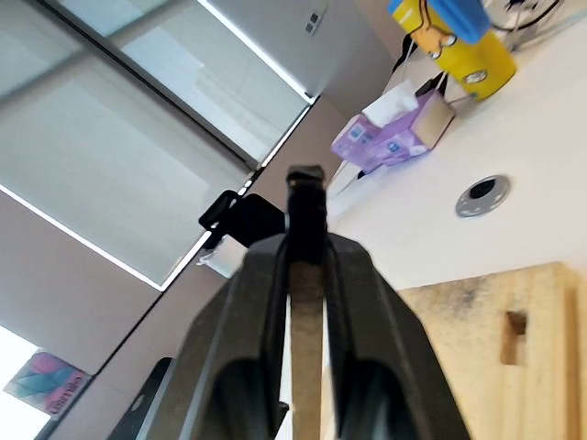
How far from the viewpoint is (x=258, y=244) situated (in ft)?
0.30

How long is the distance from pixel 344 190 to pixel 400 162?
0.21 metres

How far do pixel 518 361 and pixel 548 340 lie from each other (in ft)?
0.07

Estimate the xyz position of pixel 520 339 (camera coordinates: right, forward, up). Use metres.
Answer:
(0.135, 0.169, -0.065)

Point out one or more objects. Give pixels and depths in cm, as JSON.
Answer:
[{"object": "leg", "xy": [305, 302], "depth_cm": 9.5}]

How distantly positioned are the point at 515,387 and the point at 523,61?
49.6cm

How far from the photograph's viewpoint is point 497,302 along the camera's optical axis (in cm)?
18.9

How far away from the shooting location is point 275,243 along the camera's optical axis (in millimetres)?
91

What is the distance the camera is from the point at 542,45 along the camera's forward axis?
1.320 ft

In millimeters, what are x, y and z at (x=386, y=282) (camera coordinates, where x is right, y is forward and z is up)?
(23, 72, -13)

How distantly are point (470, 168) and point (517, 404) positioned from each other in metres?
0.30

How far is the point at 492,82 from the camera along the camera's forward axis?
0.42 metres

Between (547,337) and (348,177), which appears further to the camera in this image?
(348,177)

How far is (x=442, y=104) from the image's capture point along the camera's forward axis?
497 millimetres

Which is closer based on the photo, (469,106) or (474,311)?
(474,311)

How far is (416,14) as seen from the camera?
1.270 ft

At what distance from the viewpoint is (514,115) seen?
13.94 inches

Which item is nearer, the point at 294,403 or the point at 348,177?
the point at 294,403
